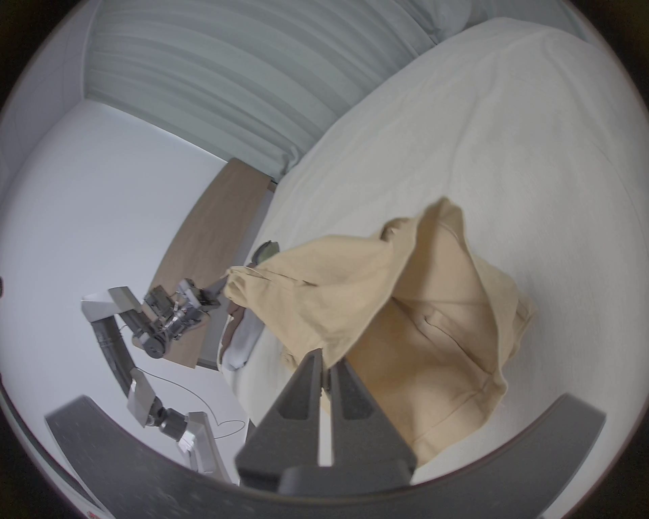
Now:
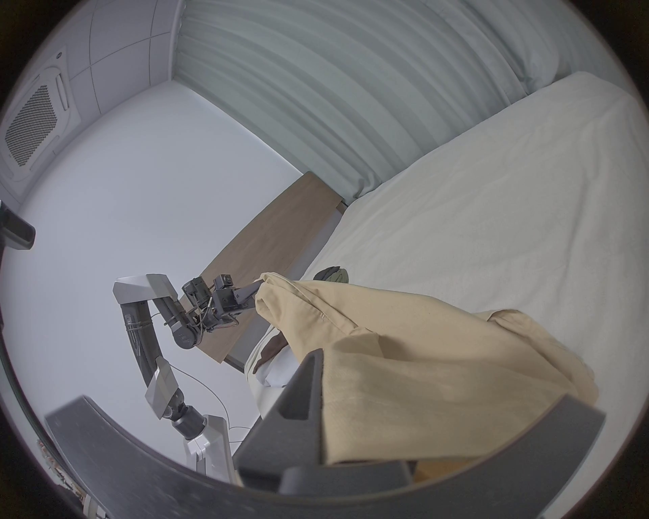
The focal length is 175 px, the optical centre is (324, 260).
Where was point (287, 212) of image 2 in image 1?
[217, 203]
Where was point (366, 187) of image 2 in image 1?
[291, 162]
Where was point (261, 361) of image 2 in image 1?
[223, 348]
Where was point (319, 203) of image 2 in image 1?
[249, 187]
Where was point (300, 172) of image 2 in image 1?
[224, 161]
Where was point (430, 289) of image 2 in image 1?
[336, 232]
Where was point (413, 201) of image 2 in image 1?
[327, 162]
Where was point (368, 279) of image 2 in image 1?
[293, 243]
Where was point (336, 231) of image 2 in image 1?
[270, 210]
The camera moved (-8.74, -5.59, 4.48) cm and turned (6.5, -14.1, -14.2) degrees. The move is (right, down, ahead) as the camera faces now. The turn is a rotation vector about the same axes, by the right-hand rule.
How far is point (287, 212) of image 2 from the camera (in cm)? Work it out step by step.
In image 1: (217, 203)
Lens distortion: too large to triangulate
Depth ≈ 122.0 cm
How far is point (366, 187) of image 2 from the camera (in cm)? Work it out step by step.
In image 1: (291, 162)
Lens distortion: too large to triangulate
Depth ≈ 130.1 cm
